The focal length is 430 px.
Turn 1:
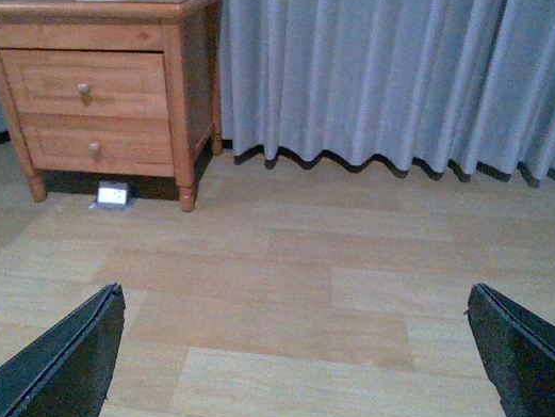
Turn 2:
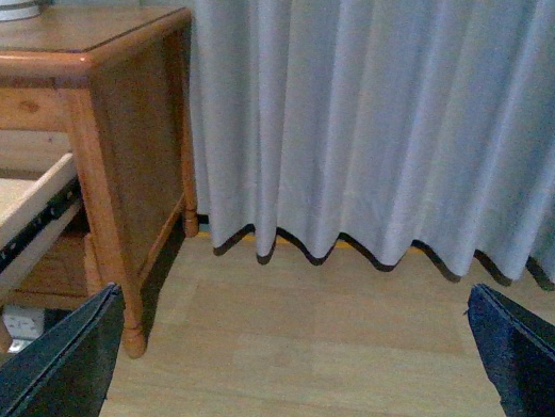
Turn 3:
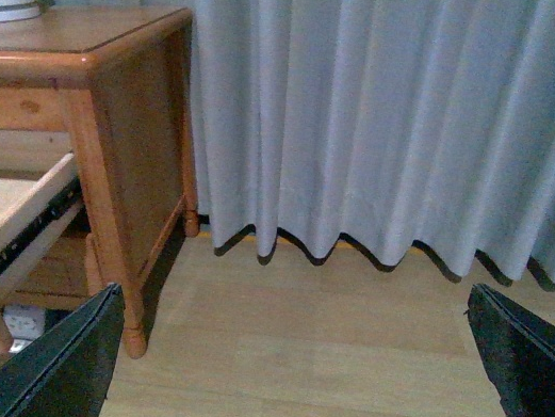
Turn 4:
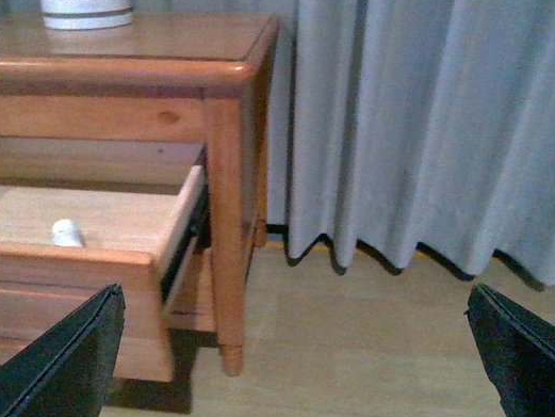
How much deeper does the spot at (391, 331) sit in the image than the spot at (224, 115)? 362 mm.
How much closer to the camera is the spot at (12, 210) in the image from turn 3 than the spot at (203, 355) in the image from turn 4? 338 mm.
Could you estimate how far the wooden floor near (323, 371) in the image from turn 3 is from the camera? 720 mm.
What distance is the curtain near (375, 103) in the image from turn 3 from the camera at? 774 mm.
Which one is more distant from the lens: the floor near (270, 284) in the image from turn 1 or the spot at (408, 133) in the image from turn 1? The spot at (408, 133) in the image from turn 1.
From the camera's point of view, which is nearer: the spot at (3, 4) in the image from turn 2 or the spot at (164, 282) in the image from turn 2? The spot at (3, 4) in the image from turn 2.
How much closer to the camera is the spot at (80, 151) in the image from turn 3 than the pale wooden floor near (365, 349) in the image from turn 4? 272 mm.
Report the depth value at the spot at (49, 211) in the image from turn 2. 471 mm.
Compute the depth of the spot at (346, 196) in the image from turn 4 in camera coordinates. 854 mm.
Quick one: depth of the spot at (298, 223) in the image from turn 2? 951 mm.
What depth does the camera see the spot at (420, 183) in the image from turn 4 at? 819 mm.
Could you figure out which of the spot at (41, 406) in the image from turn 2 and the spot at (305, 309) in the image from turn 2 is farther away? The spot at (305, 309) in the image from turn 2.
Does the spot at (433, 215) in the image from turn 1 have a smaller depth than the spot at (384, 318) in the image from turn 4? No.
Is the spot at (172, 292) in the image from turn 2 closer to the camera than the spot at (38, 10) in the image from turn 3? No.
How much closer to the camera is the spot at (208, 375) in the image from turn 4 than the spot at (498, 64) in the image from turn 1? 389 mm.
